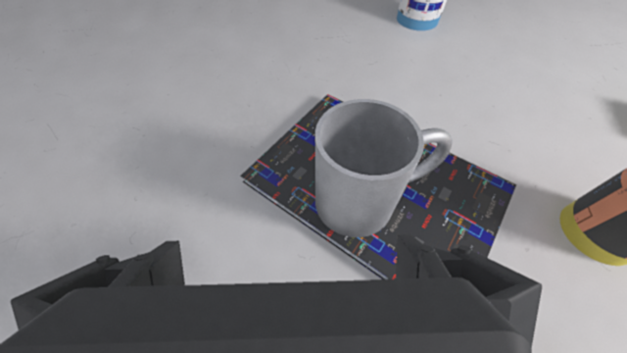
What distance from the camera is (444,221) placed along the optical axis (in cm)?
22.5

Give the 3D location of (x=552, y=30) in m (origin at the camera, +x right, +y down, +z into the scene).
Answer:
(0.344, -0.210, 0.402)

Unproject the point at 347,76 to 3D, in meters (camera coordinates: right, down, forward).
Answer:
(0.042, -0.123, 0.346)

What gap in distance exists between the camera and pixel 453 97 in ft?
1.063

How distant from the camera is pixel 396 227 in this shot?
0.222m

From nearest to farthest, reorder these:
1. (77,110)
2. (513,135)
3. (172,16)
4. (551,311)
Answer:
(551,311)
(513,135)
(77,110)
(172,16)

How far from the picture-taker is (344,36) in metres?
0.397

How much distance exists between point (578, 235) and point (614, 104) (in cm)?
20.9

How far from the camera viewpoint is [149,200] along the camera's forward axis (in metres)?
0.250

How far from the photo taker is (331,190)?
176 mm

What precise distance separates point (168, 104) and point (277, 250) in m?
0.220

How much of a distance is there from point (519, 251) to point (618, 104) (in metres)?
0.248

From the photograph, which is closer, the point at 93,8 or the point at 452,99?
the point at 452,99

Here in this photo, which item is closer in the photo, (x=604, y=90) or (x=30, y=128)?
(x=30, y=128)

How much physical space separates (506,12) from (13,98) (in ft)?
2.231

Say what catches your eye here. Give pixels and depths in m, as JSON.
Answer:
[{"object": "mug", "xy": [368, 152], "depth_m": 0.226}, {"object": "book", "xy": [420, 212], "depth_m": 0.230}]

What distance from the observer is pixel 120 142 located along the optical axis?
28.8cm

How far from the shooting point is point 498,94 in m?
0.326
